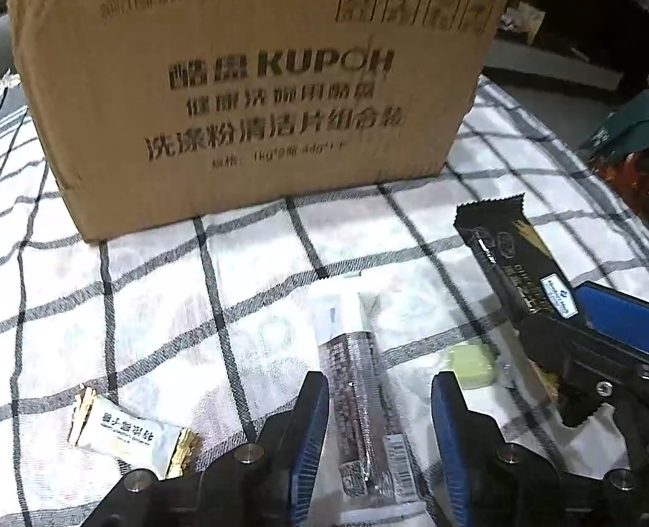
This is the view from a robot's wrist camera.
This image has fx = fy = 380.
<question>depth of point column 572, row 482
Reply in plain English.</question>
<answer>Close to 5.8 cm.</answer>
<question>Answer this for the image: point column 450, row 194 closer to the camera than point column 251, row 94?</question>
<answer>no</answer>
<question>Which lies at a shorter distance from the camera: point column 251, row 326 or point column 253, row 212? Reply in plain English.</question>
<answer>Point column 251, row 326 is nearer.</answer>
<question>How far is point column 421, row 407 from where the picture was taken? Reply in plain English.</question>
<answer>About 14.9 cm.</answer>
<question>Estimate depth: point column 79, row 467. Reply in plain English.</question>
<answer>The camera is 11.9 cm from point column 79, row 467.</answer>
